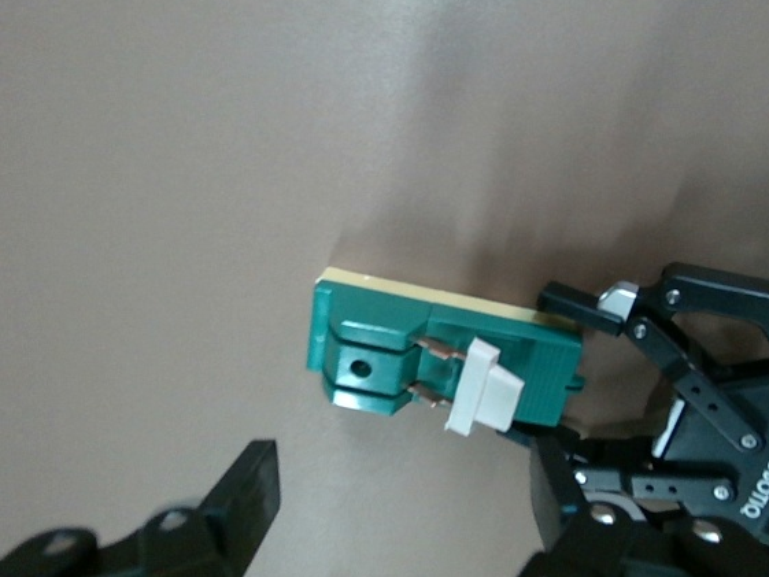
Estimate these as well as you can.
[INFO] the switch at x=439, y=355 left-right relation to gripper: Right.
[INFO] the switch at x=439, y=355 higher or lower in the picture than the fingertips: Higher.
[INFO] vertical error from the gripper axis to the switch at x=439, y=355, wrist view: 0.02 m up.
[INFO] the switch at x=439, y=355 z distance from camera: 0.21 m.
